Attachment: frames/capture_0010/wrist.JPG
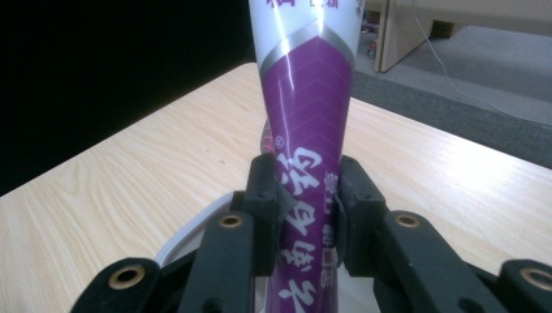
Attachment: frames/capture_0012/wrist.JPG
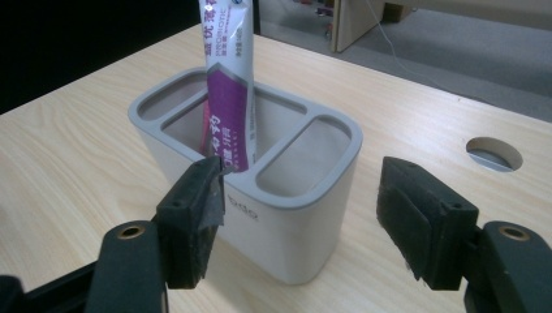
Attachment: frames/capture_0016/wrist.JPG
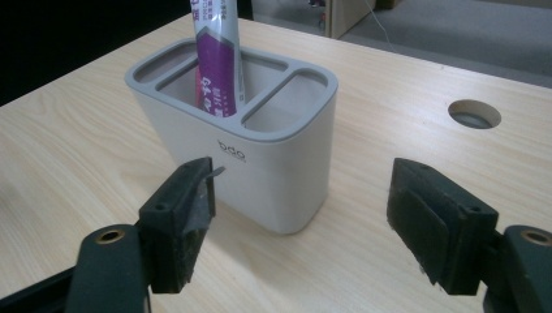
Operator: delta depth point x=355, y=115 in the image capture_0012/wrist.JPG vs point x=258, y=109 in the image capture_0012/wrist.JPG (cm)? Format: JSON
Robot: {"result_cm": 14.0}
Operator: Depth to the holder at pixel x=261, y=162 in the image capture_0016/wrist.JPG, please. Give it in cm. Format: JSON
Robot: {"result_cm": 16.0}
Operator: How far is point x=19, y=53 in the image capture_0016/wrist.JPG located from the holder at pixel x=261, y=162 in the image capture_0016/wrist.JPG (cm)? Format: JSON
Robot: {"result_cm": 56.1}
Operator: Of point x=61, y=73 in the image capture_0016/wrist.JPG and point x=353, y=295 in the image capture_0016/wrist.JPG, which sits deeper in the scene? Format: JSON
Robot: {"result": "point x=61, y=73 in the image capture_0016/wrist.JPG"}
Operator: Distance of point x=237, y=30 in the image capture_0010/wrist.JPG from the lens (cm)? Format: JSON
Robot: {"result_cm": 59.5}
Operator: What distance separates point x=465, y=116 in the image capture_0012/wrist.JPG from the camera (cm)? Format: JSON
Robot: {"result_cm": 33.6}
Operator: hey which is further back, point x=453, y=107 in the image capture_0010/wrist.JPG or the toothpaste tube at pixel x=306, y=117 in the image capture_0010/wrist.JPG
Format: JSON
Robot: {"result": "point x=453, y=107 in the image capture_0010/wrist.JPG"}
